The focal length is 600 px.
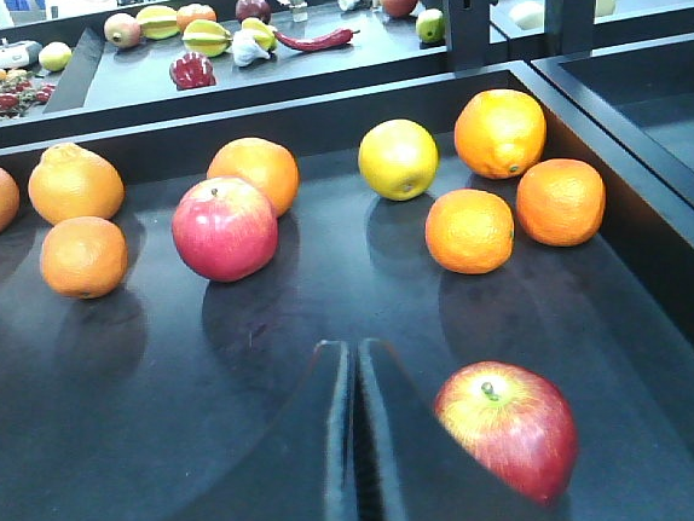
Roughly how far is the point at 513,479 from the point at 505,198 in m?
0.365

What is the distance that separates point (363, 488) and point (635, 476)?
1.026 feet

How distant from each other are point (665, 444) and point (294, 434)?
35.8 cm

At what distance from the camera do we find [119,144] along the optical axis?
75.5cm

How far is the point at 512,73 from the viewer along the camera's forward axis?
72.3cm

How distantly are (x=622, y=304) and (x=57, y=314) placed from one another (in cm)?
49.7

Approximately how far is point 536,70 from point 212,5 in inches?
37.56

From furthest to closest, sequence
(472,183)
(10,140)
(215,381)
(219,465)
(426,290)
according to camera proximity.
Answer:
(10,140)
(472,183)
(426,290)
(215,381)
(219,465)

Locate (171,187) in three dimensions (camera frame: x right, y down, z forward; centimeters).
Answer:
(-22.4, -9.3, 76.4)

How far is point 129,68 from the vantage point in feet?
4.066

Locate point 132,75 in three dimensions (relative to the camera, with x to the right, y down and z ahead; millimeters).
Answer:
(-428, -370, 1192)

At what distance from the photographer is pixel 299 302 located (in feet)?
1.748

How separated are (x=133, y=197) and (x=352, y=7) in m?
0.822

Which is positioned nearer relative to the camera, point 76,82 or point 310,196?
point 310,196

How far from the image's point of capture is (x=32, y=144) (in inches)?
30.25

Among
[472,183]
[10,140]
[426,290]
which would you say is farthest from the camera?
[10,140]

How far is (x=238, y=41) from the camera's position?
1.116m

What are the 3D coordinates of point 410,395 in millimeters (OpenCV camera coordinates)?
(10, 21, 96)

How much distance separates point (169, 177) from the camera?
78.5 centimetres

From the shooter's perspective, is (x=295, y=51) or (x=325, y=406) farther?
(x=295, y=51)

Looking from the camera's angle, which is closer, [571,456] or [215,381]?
[571,456]

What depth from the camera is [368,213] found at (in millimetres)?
640

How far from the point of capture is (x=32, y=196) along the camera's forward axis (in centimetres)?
67.6
